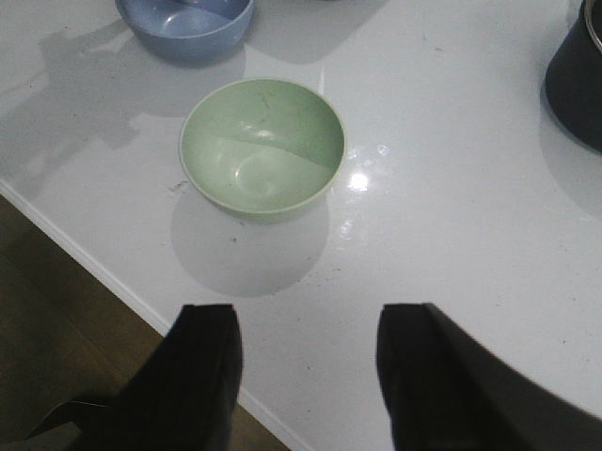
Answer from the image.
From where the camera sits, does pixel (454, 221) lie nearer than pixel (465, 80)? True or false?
true
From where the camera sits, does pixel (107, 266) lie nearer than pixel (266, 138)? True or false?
true
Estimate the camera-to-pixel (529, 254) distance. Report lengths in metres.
0.396 meters
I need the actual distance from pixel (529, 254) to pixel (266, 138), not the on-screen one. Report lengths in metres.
0.254 meters
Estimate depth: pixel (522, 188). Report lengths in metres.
0.427 meters
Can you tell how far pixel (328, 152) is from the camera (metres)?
0.398 meters
